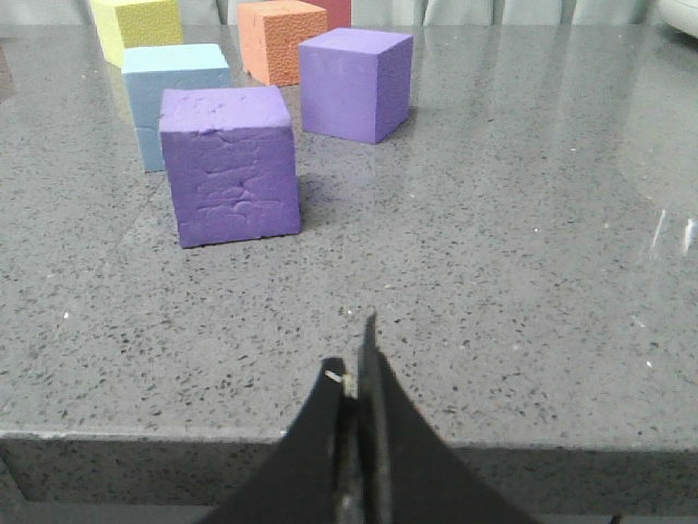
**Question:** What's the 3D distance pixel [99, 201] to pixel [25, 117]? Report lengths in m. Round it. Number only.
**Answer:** 0.17

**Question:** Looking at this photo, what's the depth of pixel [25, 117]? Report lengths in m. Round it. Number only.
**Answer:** 0.42

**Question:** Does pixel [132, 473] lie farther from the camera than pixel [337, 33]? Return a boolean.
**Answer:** False

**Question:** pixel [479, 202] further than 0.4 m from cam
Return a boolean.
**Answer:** False

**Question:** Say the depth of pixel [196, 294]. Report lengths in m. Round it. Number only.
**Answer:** 0.23

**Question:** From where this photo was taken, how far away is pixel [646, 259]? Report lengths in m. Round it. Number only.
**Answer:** 0.25

